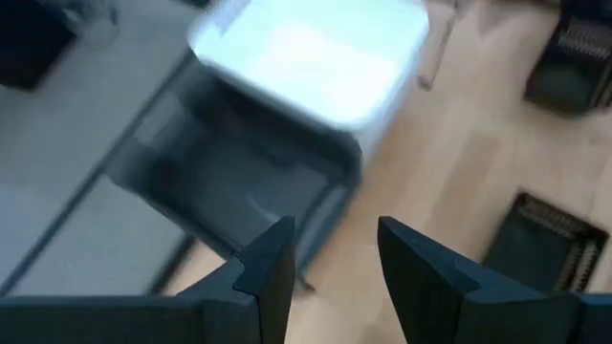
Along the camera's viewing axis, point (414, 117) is 535 mm out.
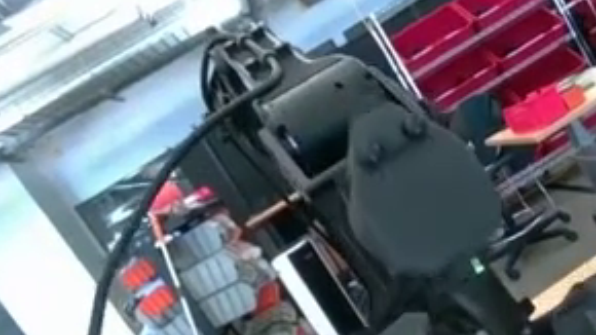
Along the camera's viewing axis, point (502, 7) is 3732 mm out.
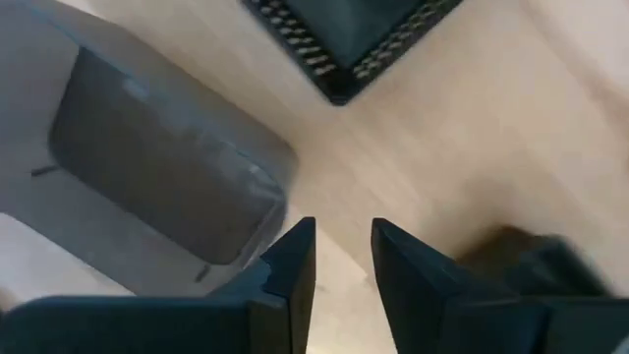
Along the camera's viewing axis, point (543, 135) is 201 mm out.
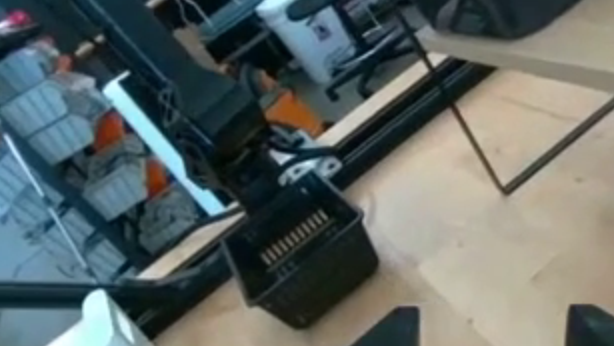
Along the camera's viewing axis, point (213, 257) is 674 mm out.
